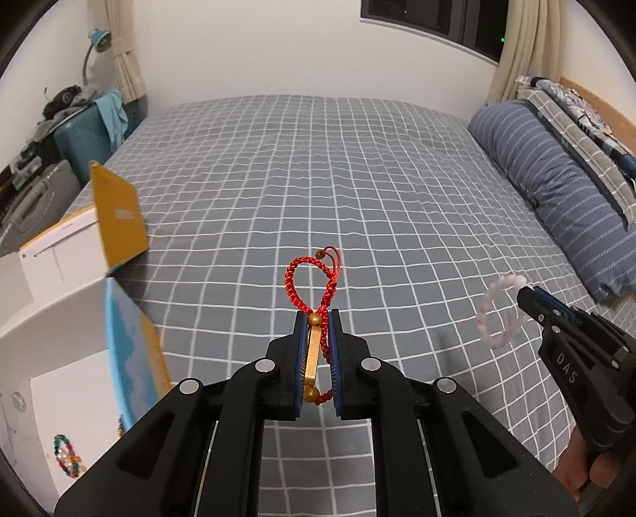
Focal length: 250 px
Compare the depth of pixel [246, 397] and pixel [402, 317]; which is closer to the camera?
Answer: Pixel [246, 397] is closer.
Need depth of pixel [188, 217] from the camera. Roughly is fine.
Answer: Its depth is about 42 centimetres.
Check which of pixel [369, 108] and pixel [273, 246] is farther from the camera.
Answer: I think pixel [369, 108].
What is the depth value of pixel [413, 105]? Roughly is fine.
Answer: 86 centimetres.
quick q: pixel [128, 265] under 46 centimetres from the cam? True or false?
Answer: true
